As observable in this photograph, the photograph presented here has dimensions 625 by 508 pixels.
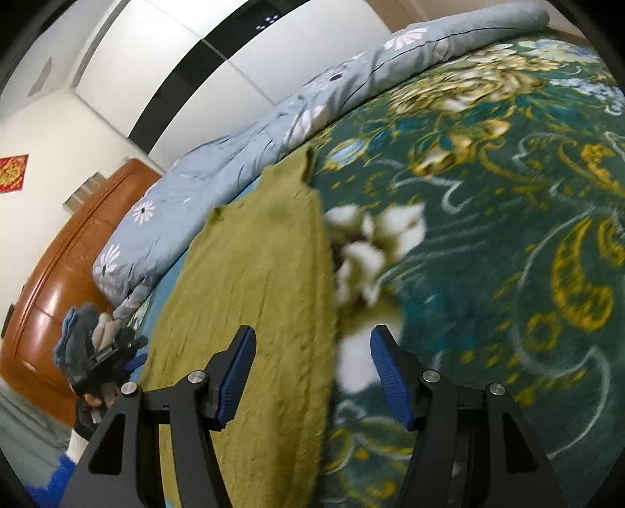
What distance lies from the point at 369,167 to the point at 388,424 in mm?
220

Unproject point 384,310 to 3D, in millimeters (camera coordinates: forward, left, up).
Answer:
(130, -41, -24)

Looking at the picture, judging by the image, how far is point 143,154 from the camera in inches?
61.79

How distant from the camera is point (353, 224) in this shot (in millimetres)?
191

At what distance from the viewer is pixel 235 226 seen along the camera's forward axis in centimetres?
37.2

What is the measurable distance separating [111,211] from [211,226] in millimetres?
1180

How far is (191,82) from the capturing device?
47.26 inches

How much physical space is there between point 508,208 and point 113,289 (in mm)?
1163

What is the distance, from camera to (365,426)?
0.319ft

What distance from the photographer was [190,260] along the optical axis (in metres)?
0.456

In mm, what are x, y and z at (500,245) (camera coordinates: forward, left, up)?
(97, -100, 12)

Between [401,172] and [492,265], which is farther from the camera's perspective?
[401,172]

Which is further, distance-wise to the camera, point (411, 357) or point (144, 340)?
point (144, 340)

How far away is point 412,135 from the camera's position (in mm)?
204

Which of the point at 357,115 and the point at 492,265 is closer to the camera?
the point at 492,265

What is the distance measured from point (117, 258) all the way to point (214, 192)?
607 millimetres

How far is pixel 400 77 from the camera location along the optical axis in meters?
0.305
